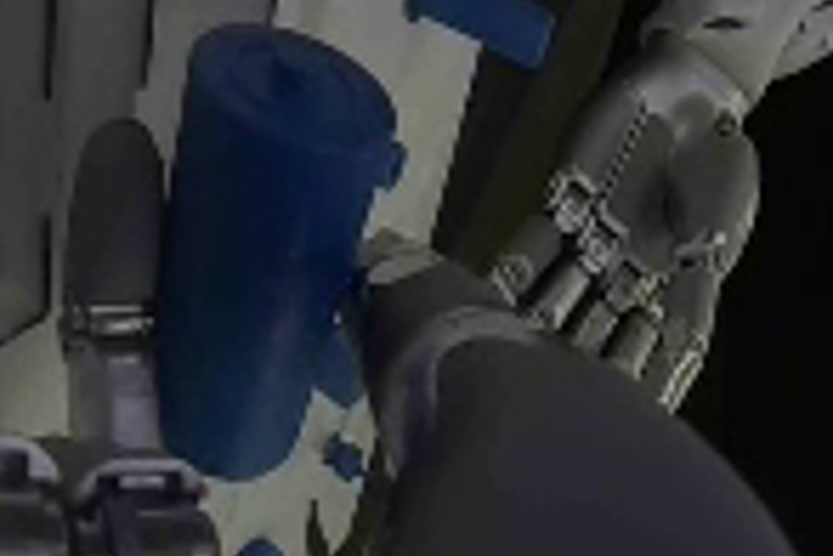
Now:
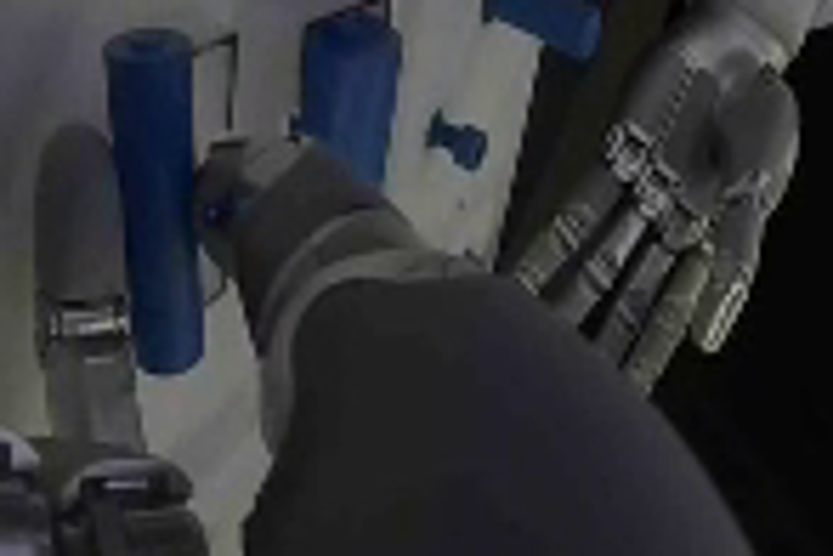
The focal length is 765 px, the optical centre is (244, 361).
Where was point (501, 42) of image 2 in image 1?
[430, 42]
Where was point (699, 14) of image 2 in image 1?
[654, 55]
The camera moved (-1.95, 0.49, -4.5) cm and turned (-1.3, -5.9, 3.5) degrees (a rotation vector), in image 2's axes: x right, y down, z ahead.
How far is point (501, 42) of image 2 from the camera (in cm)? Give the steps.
In image 1: (430, 42)
Lens distortion: too large to triangulate
Estimated depth: about 30.9 cm
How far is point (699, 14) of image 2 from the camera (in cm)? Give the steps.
In image 1: (654, 55)
Lens distortion: too large to triangulate
Estimated depth: about 36.4 cm
